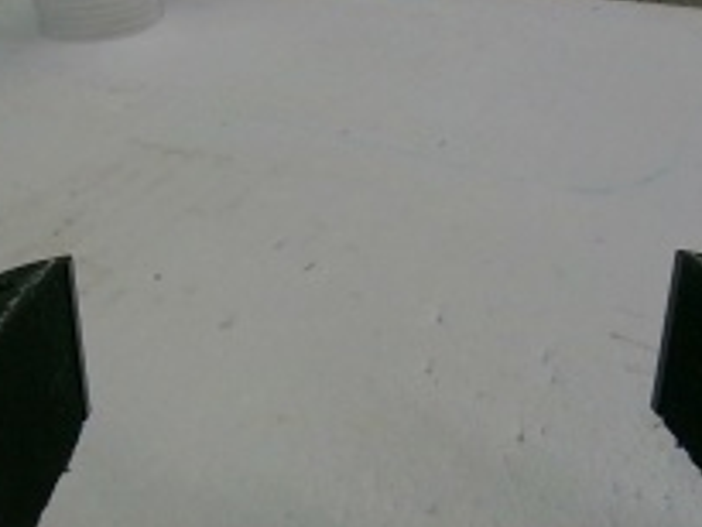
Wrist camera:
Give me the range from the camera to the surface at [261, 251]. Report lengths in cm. Approximately 22.5 centimeters.
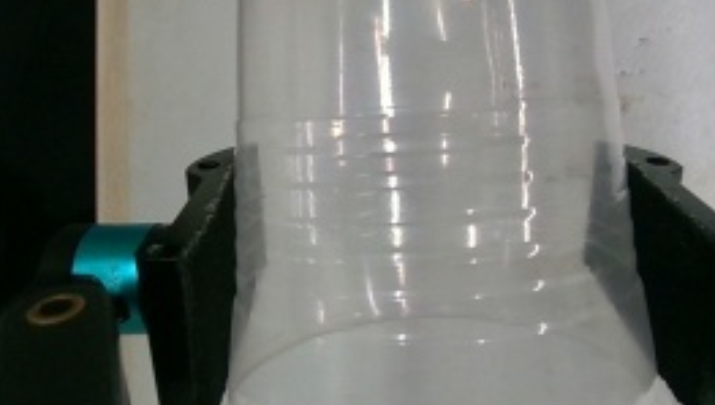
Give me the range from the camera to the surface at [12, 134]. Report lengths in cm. Approximately 34.4 centimeters.
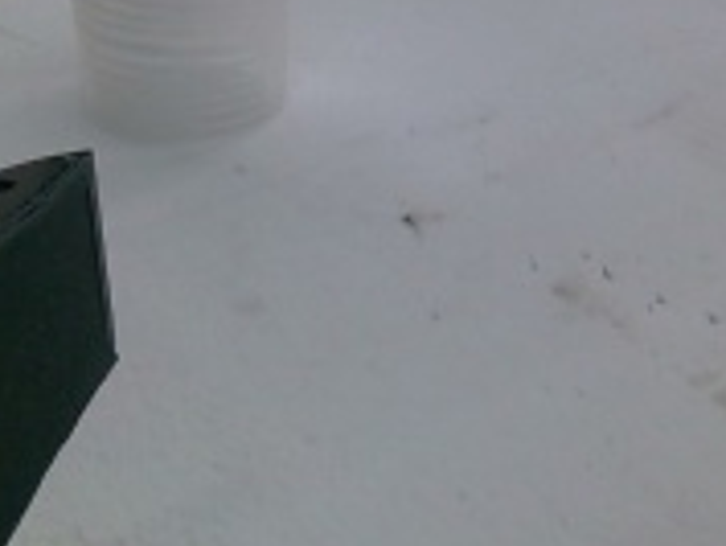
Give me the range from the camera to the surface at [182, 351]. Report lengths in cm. Approximately 21.5 centimeters.
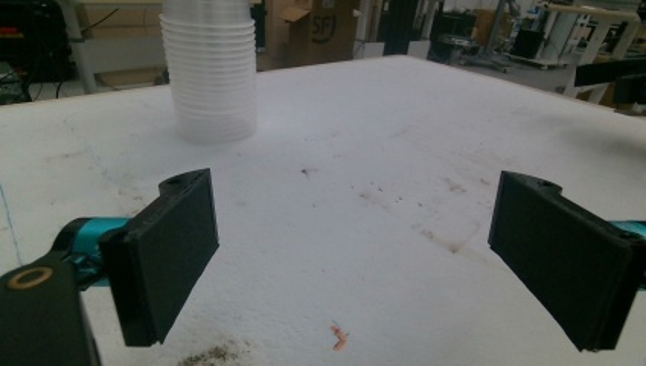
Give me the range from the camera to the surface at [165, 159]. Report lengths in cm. Approximately 25.5 centimeters.
